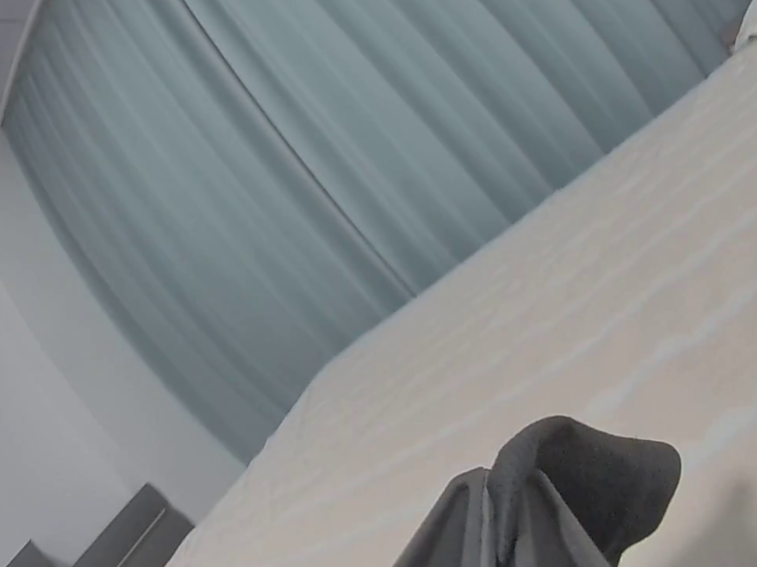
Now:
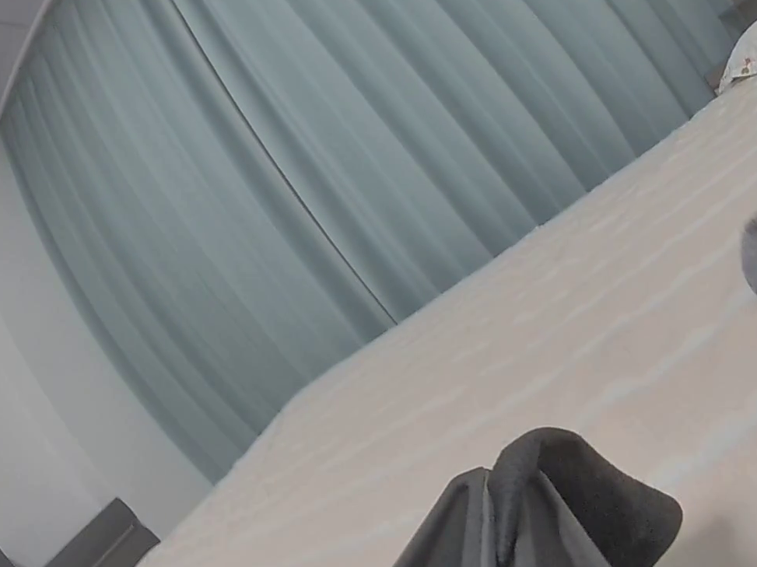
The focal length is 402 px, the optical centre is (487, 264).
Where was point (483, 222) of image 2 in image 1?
[499, 188]
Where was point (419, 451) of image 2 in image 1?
[466, 417]
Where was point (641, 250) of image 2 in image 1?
[672, 210]
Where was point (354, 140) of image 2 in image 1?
[365, 112]
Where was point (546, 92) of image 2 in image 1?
[558, 54]
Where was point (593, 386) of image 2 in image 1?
[640, 346]
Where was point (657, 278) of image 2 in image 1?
[693, 238]
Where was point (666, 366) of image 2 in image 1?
[713, 324]
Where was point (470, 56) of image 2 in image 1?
[479, 21]
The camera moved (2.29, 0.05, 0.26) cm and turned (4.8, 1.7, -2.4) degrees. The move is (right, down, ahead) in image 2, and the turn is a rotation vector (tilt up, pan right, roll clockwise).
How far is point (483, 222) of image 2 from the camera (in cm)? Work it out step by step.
Match in image 1: (499, 188)
Lens distortion: small
With the camera's turn undone = (499, 188) rotated by (-4.8, -1.7, 2.4) degrees = (489, 223)
Disparity in x = 489 - 483 = 6 px, too small to triangulate
Estimated depth ≈ 127.2 cm
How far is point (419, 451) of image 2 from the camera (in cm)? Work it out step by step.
Match in image 1: (466, 417)
Lens distortion: too large to triangulate
Estimated depth ≈ 32.5 cm
